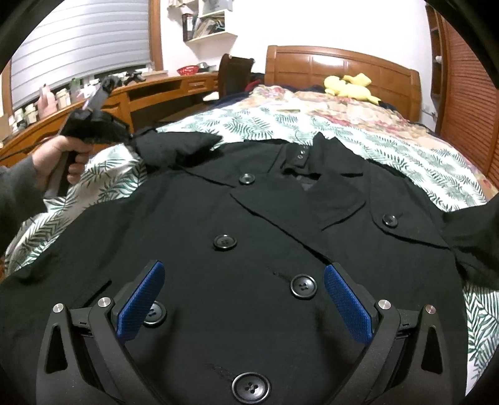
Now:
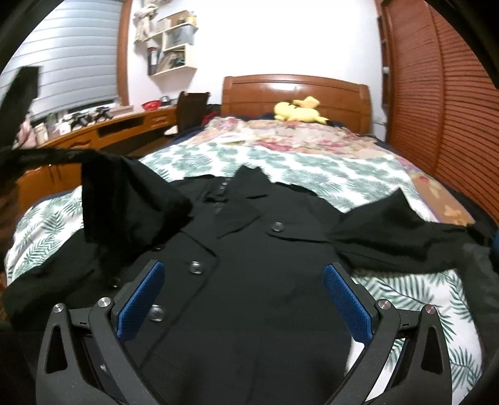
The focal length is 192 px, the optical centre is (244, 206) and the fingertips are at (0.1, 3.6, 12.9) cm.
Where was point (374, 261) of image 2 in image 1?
[479, 275]
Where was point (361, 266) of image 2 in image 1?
[471, 281]
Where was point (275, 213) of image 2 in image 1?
[380, 201]
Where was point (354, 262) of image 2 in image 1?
[469, 276]
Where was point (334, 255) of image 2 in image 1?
[453, 265]
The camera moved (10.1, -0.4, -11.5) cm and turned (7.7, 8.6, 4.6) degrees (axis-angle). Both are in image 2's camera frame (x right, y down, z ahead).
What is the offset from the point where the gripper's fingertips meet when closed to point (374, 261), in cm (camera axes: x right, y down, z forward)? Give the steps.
In image 1: (479, 275)
Lens distortion: too large to triangulate
Depth: about 22.8 cm
Right of the camera: about 19.1 cm
Down from the camera: about 8.1 cm
Offset = (right, down, depth) - fingertips = (19.1, 8.1, 22.8) - (0.1, 3.6, 12.9) = (19.0, 4.5, 9.9) cm
Is that point where the fingertips would close? no
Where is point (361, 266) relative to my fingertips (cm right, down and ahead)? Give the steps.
In image 1: (471, 281)
Lens distortion: too large to triangulate
Depth: about 23.3 cm
Right of the camera: about 17.2 cm
Down from the camera: about 8.8 cm
Offset = (right, down, depth) - fingertips = (17.2, 8.8, 23.3) - (0.1, 3.6, 12.9) = (17.1, 5.2, 10.4) cm
Is that point where the fingertips would close? no
